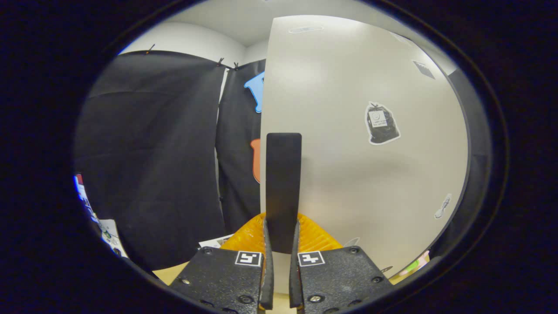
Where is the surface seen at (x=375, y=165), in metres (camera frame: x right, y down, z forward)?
(0.099, 0.006, 0.121)

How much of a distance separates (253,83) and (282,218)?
92.5 centimetres

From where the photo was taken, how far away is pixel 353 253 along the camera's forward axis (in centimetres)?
5.5

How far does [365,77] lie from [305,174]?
0.482ft

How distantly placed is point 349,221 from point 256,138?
0.756 meters

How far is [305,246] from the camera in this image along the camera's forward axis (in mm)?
76

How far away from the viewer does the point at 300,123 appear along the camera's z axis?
143 mm

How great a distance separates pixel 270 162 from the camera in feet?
0.405

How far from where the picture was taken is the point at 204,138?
79.9cm

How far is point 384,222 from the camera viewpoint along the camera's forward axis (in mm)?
119

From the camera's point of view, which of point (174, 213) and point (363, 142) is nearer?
point (363, 142)

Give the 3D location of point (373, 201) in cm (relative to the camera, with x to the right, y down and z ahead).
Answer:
(10.3, 5.2, 12.4)

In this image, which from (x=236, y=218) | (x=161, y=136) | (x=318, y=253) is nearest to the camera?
(x=318, y=253)

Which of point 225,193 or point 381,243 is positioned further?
point 225,193

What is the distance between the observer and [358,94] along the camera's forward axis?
0.385ft

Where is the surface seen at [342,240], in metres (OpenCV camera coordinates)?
(0.078, 0.113, 0.136)

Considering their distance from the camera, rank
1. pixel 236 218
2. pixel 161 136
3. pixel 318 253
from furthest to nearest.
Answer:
pixel 236 218 > pixel 161 136 > pixel 318 253

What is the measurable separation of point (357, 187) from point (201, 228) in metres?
1.012

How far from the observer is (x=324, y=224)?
0.140m

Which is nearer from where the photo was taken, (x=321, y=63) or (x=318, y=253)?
(x=318, y=253)

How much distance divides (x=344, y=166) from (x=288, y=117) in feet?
0.278

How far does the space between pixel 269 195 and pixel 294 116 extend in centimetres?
9.6

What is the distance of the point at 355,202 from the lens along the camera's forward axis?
131 mm
